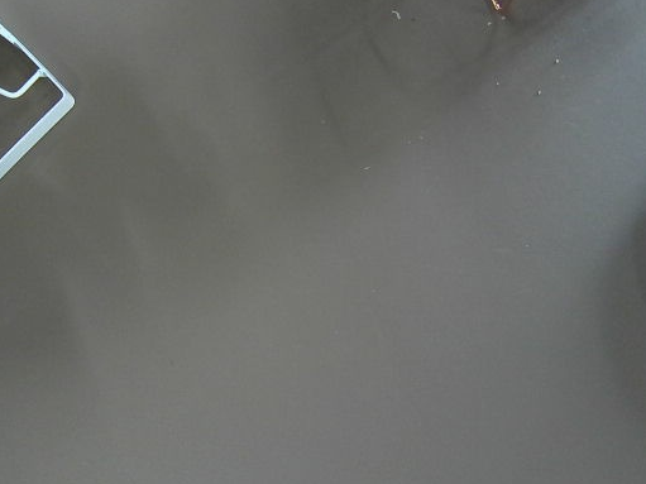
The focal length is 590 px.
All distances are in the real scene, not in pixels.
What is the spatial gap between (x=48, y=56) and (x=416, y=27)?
0.252 meters

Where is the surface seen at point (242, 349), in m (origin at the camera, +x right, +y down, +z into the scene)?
(-0.052, 0.069, 0.378)

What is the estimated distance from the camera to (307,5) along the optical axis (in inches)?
15.58

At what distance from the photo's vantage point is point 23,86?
0.389 meters

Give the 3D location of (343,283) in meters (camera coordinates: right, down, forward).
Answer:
(0.013, 0.027, 0.379)

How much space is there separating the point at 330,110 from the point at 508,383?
20.8 centimetres

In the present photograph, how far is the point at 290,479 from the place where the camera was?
369 mm

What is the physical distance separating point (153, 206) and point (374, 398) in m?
0.190

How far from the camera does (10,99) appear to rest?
1.298ft

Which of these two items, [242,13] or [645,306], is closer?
[645,306]

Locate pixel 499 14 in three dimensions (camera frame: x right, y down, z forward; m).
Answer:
(0.116, -0.150, 0.392)

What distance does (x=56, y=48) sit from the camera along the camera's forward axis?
0.399m

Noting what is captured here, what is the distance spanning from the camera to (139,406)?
1.235 feet

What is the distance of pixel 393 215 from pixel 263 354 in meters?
0.123

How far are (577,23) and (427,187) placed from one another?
0.146m

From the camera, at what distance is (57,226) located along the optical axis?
15.30 inches

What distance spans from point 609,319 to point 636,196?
0.079 meters

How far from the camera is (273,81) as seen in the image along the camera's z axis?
39.2 centimetres

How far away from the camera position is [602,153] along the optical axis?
1.251 feet
